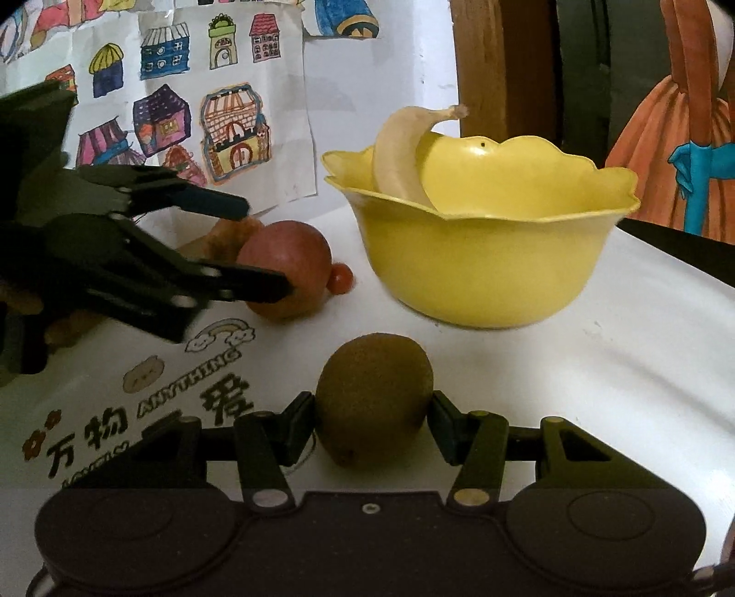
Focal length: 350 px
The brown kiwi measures 4.3 cm across.
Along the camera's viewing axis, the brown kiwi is 12.1 cm out.
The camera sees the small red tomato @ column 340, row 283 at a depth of 26.7 cm.
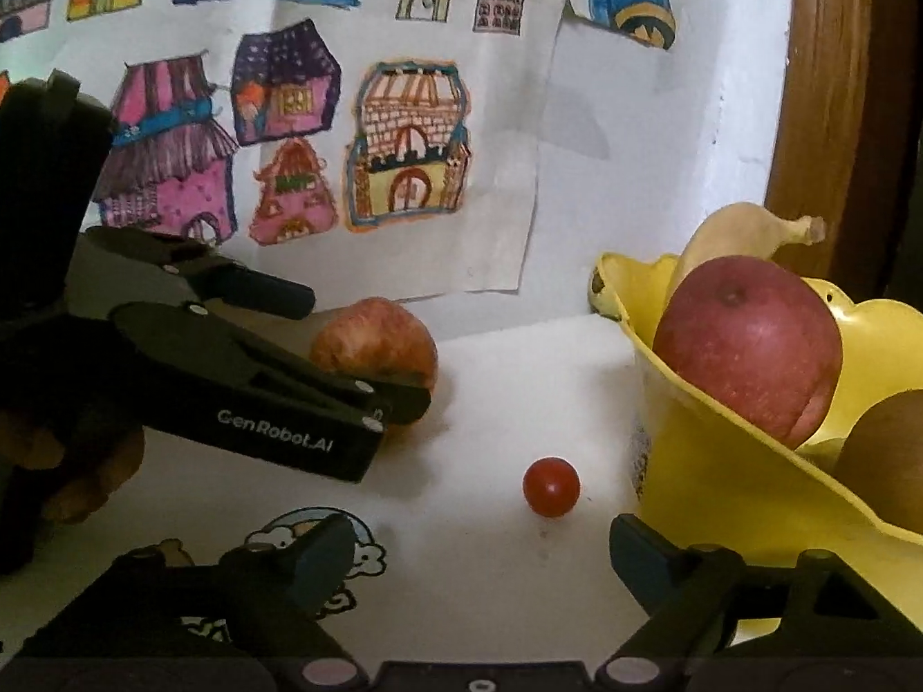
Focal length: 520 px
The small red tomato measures 2.4 cm across.
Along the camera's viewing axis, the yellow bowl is 12.9 cm out.
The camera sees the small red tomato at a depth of 21.2 cm.
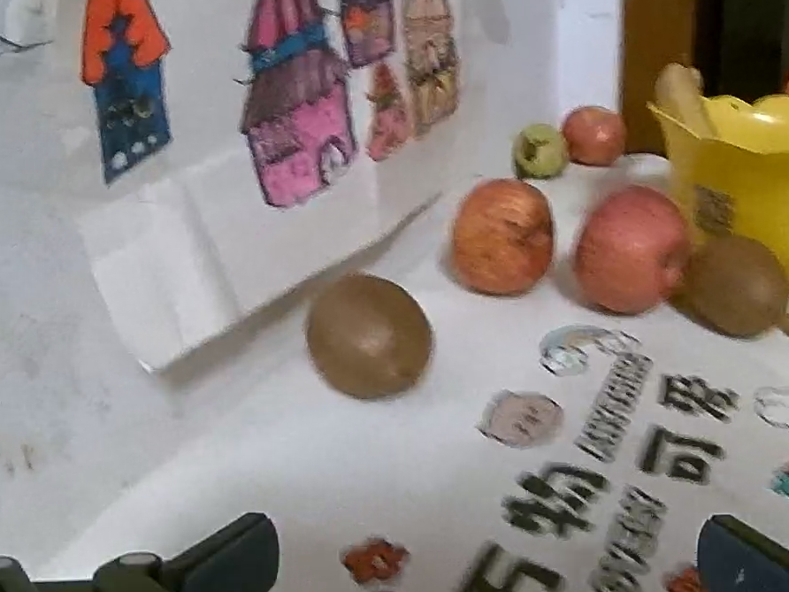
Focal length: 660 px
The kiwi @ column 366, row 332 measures 5.8 cm across.
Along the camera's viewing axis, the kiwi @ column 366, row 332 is 28.1 cm out.
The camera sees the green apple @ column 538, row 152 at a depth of 57.9 cm.
